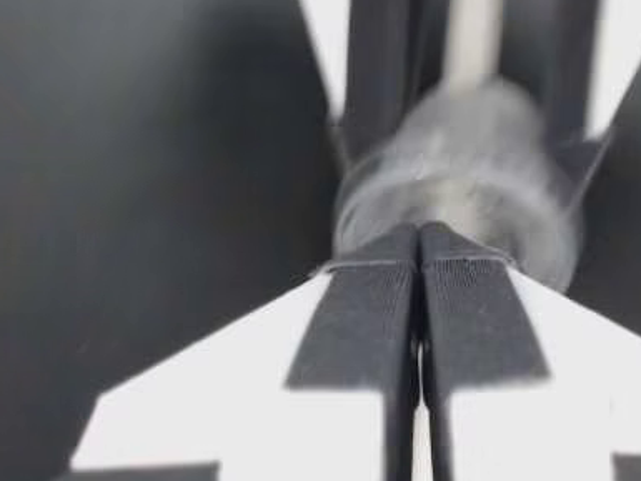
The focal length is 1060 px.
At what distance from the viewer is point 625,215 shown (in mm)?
221

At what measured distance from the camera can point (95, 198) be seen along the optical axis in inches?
8.79

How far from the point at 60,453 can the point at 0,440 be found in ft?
0.038

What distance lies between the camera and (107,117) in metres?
0.231

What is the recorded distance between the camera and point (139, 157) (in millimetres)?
227

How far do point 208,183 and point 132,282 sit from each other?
0.026m

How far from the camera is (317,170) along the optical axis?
225 millimetres

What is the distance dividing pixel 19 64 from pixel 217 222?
58mm

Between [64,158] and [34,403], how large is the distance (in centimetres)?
5.2

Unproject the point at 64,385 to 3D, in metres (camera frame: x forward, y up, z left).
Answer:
(0.208, -0.027, 0.048)

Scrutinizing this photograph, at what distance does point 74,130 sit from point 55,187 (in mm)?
13

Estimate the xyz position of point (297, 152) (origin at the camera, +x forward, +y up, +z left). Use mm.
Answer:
(227, 19, 5)

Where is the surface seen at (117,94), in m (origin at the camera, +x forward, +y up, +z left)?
(0.233, 0.032, 0.043)

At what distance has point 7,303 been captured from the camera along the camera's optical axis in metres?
0.215

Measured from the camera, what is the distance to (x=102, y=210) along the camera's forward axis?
0.222 meters

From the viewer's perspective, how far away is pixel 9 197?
0.734 feet

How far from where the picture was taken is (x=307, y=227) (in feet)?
0.720

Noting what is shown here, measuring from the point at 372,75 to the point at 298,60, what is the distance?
84 mm
